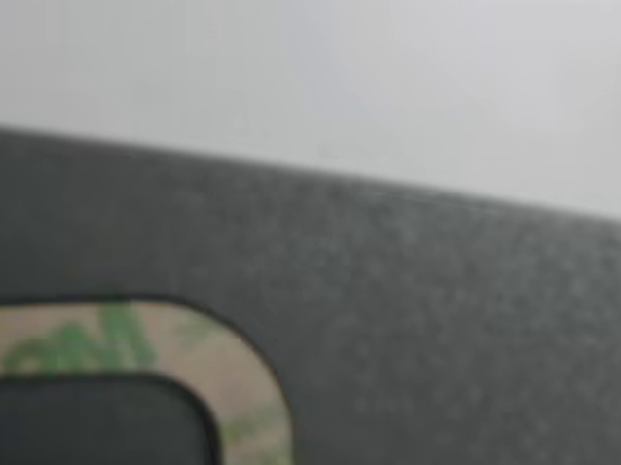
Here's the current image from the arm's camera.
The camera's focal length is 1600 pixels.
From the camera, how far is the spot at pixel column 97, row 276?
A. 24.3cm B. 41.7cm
A

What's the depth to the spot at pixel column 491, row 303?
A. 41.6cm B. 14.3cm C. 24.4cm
C

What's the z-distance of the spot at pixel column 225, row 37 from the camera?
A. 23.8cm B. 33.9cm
A

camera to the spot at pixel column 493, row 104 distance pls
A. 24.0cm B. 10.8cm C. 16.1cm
A

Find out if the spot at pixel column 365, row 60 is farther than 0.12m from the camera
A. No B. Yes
B

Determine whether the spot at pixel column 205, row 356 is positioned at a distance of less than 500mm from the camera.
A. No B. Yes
B

